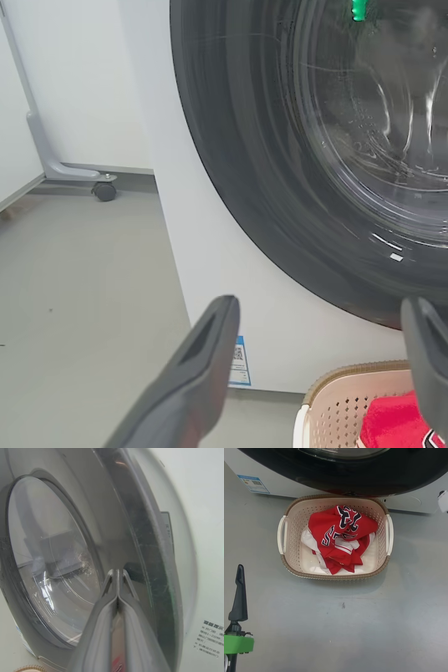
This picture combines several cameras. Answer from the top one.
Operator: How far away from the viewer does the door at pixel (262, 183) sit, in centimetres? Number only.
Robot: 39.1
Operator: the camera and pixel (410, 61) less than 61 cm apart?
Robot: Yep.
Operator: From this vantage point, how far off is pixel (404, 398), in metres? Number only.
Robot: 0.382
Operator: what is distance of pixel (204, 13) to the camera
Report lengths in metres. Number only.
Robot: 0.329
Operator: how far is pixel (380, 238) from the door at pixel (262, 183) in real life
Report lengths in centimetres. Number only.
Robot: 12.7
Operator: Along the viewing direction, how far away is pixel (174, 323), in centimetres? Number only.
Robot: 74.4
